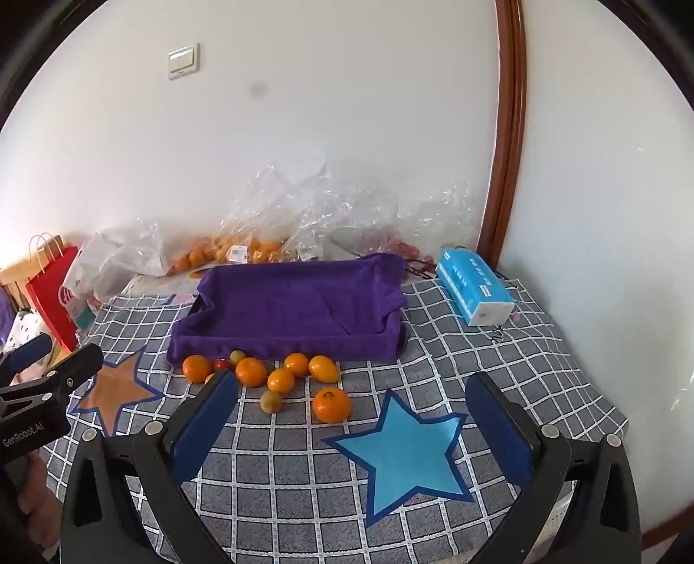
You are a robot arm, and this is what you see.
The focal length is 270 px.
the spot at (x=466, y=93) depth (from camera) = 46.5 centimetres
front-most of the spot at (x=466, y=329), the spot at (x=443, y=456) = the spot at (x=443, y=456)
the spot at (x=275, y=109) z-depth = 47.0 centimetres
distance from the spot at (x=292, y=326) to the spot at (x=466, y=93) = 65.5 centimetres
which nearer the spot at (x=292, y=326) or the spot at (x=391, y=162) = the spot at (x=292, y=326)
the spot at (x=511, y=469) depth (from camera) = 6.2 centimetres
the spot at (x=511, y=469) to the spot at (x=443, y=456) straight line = 22.3 centimetres
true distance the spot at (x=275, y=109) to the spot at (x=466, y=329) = 58.9 centimetres
